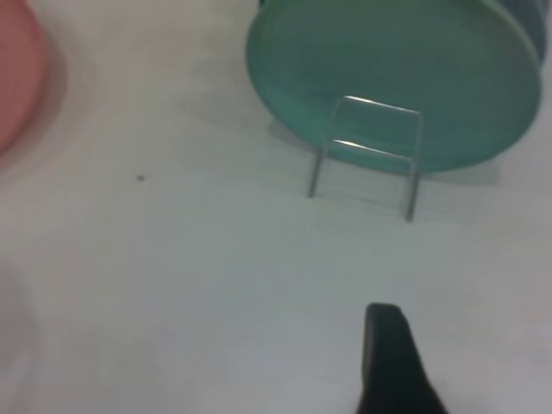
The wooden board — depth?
I don't see any wooden board in this image.
How far is the plate rack from where the picture was taken?
44.5 cm
Could you work out the distance between the spot at pixel column 371, row 174 and the spot at pixel column 217, row 207?
13.5 cm
Estimate, in the real 3D scene, the distance from the spot at pixel column 131, row 254 to the spot at pixel column 172, row 151.
10.1 cm
